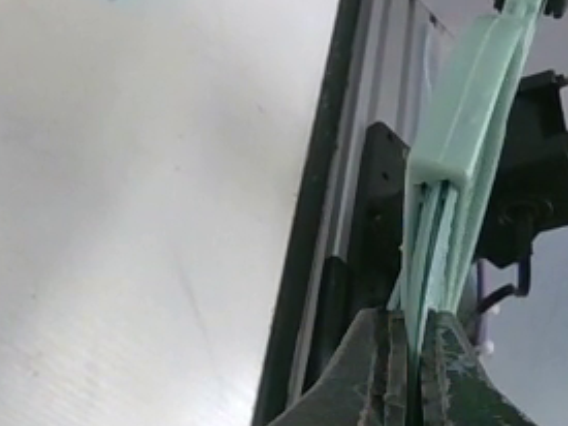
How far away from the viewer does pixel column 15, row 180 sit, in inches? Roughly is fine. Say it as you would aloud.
fifteen inches

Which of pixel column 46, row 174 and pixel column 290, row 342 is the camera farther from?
pixel column 290, row 342

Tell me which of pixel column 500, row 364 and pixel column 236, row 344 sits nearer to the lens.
pixel column 236, row 344

